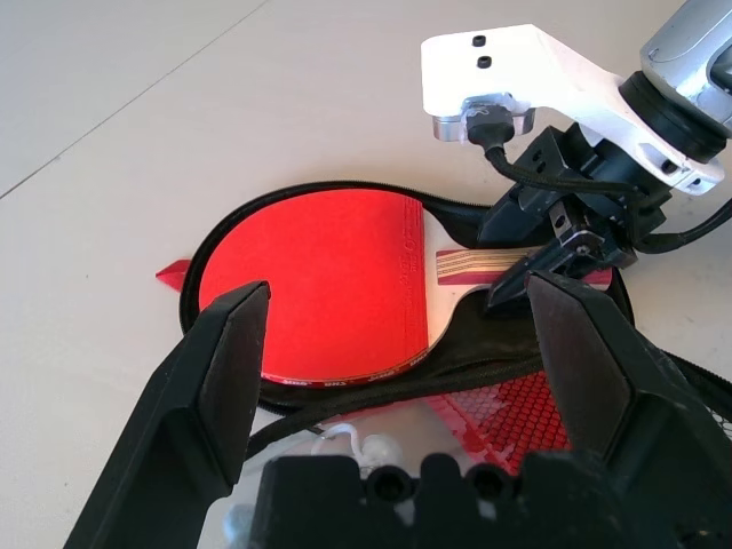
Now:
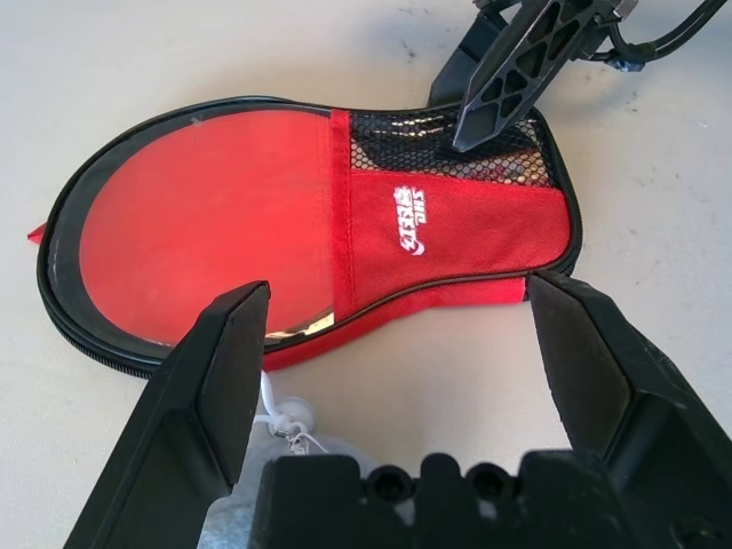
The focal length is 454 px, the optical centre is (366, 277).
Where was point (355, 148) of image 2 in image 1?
[439, 227]
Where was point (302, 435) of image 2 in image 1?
hidden
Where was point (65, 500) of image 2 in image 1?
hidden
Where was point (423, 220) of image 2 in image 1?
hidden
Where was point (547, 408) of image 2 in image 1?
hidden
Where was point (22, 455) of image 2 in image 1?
hidden
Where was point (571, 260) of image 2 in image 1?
hidden
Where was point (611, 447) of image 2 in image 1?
on the gripper
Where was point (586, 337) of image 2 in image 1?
on the gripper
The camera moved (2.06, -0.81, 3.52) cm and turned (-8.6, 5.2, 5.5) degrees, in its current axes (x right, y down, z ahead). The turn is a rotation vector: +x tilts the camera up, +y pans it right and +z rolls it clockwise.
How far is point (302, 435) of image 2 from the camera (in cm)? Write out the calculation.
Same point in image 1: hidden, so can't triangulate
Depth ≈ 19.5 cm
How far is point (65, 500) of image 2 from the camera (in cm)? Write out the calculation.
Same point in image 1: hidden, so can't triangulate
Depth ≈ 18.8 cm
